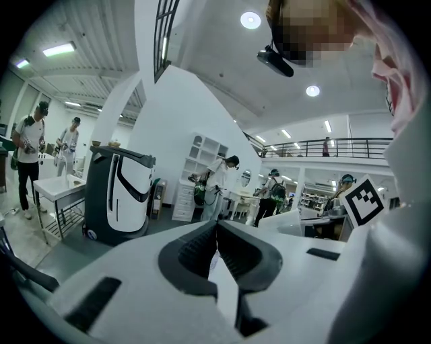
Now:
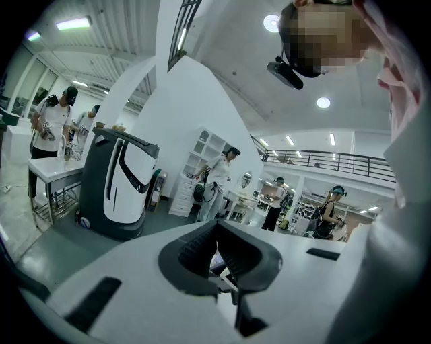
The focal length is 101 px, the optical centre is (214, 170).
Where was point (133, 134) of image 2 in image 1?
[127, 148]
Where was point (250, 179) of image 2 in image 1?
[250, 176]
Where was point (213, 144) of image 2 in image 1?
[208, 148]
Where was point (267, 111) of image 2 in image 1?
[259, 107]
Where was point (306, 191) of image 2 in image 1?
[309, 181]
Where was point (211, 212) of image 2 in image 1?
[214, 215]
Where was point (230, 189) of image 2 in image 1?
[231, 189]
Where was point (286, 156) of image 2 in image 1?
[284, 149]
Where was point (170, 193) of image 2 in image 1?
[171, 200]
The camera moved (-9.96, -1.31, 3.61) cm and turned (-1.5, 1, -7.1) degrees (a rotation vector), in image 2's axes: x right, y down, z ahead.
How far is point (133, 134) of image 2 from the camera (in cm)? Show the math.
Same point in image 1: (127, 148)
Lens distortion: too large to triangulate
Estimated depth ≈ 166.8 cm
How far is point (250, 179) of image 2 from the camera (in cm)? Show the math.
Same point in image 1: (250, 176)
Lens distortion: small
Corrected for the turn = (250, 176) rotated by (1.5, -1, 7.1) degrees = (247, 178)
Disparity in x = 247 − 250 = -3 px, too small to triangulate
Estimated depth ≈ 329.2 cm
